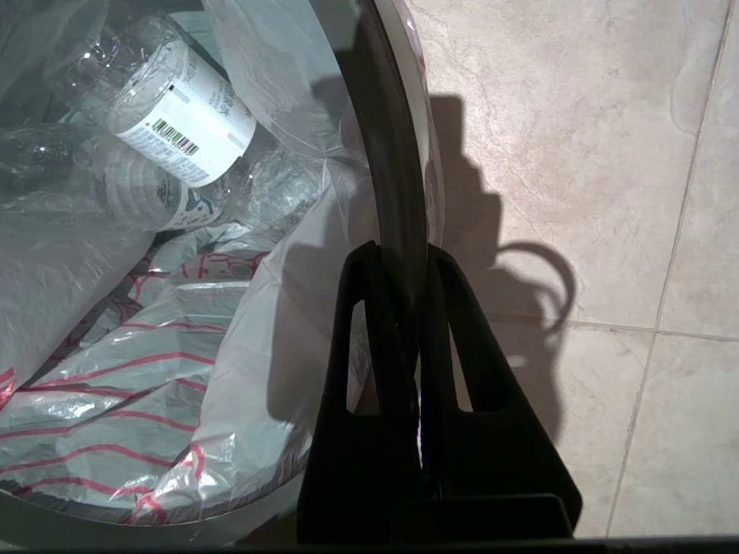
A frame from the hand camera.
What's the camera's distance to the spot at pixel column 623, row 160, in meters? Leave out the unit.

0.380

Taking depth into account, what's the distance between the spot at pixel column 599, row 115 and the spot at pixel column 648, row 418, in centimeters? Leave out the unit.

26.2

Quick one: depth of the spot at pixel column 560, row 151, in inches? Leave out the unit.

15.1

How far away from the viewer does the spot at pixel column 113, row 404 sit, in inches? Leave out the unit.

7.8

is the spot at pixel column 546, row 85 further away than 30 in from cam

no

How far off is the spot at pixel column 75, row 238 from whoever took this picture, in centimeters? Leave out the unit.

22.0

